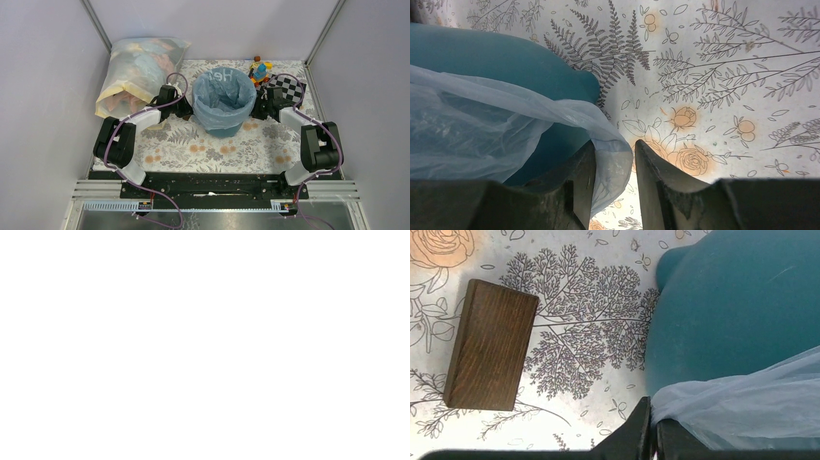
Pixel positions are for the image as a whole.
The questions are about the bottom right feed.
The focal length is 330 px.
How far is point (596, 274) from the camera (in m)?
0.197
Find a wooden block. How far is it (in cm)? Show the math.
Location: (489, 344)
Endpoints: (476, 409), (504, 286)
Size in the image = sqrt((504 - 476)^2 + (409 - 286)^2) = 126 px
Actual size: about 5.9 cm
Distance from the camera = focal length * actual size / size in the image = 330 * 5.9 / 126 = 15.5 cm
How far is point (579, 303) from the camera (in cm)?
19.3
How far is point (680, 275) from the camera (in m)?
0.184
